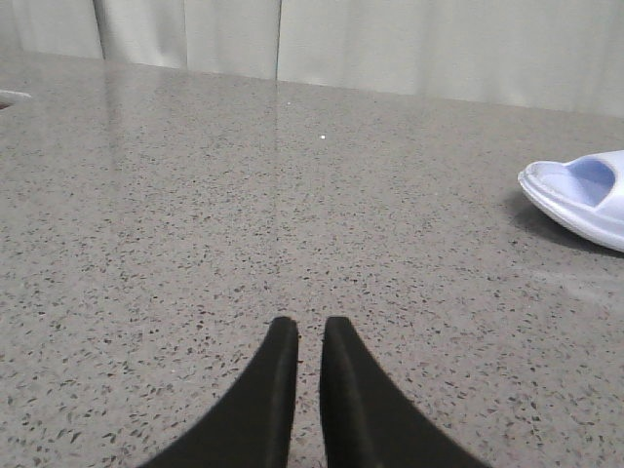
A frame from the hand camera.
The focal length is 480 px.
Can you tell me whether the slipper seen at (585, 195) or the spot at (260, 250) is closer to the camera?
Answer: Pretty sure it's the spot at (260, 250).
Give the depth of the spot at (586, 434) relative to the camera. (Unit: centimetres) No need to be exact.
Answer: Maybe 18 cm.
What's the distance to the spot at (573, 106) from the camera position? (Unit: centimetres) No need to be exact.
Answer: That's 58 cm.
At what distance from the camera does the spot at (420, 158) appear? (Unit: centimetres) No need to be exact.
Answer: I'd say 41 cm.
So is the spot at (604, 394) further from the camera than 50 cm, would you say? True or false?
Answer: False.
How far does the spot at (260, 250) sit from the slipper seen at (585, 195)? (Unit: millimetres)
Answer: Around 213 mm, point to point.
